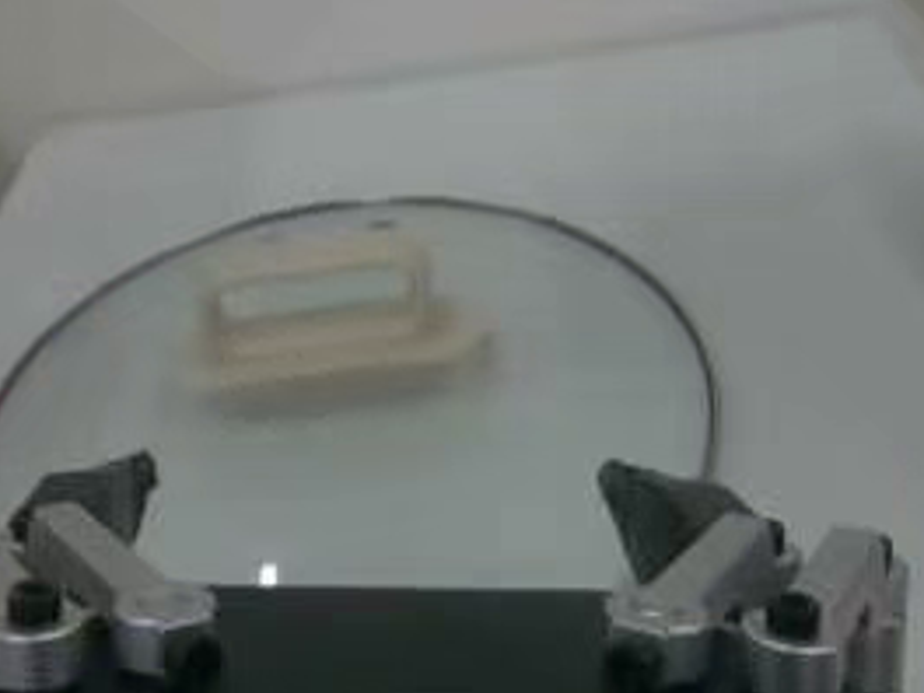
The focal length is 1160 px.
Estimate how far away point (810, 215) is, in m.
0.492
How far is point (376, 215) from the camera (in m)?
0.545
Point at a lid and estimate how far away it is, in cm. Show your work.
Pixel: (383, 369)
Edges: (6, 387), (713, 397)
Span in pixels = sqrt((713 - 6)^2 + (397 - 387)^2) = 707 px
Actual span ≈ 28.1 cm
Distance = focal length * actual span / span in pixels = 1160 * 28.1 / 707 = 46.1 cm
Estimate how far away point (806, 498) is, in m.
0.365
